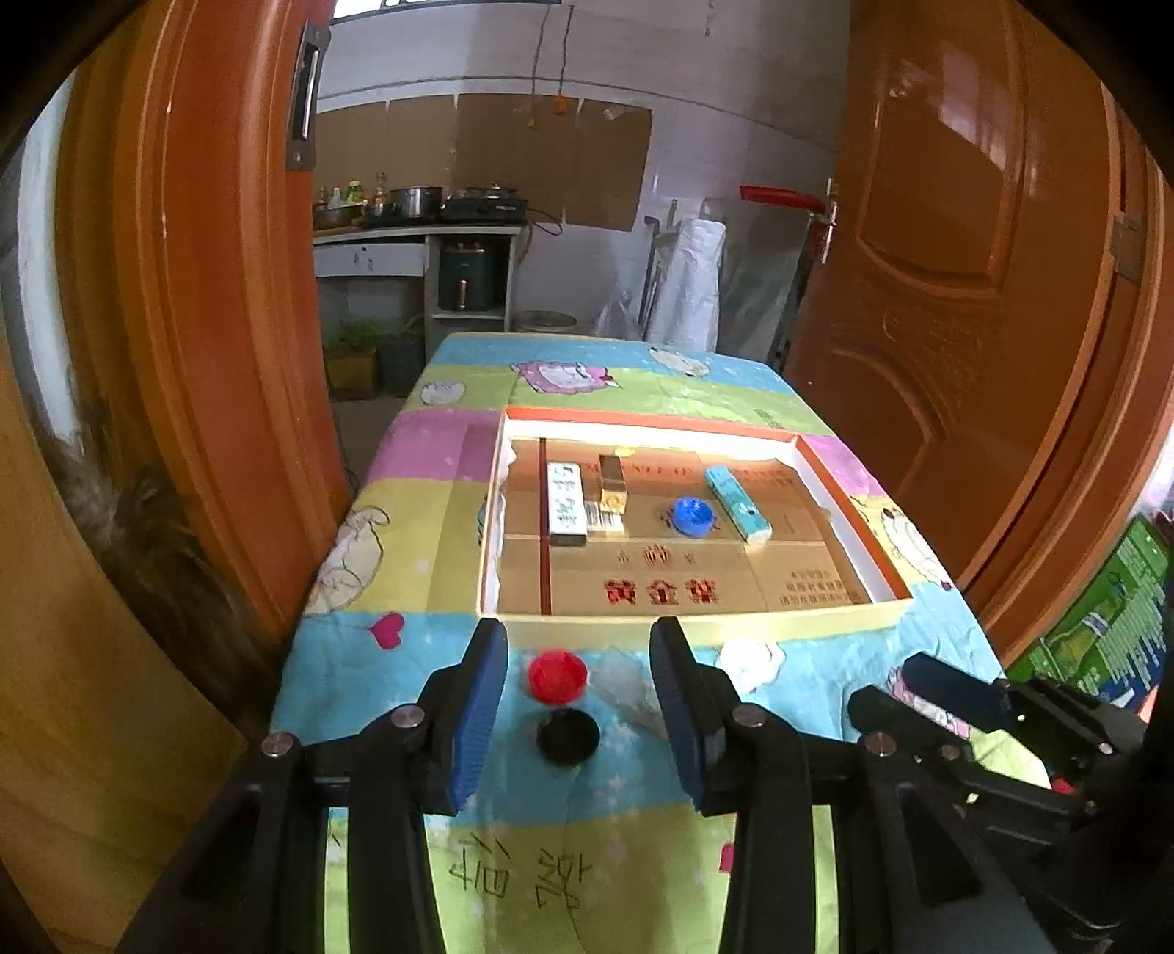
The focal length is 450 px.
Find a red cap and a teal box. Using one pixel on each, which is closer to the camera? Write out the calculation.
Red cap: at (558, 676), depth ≈ 22.2 cm
Teal box: at (736, 503), depth ≈ 34.2 cm
Comparison: 22.2 < 34.2
Closer: red cap
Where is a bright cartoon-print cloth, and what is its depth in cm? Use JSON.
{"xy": [412, 514], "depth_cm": 31.0}
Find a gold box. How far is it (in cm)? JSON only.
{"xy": [611, 485], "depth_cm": 32.6}
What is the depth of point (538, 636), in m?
0.228
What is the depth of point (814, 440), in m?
0.501
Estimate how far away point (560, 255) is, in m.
1.840
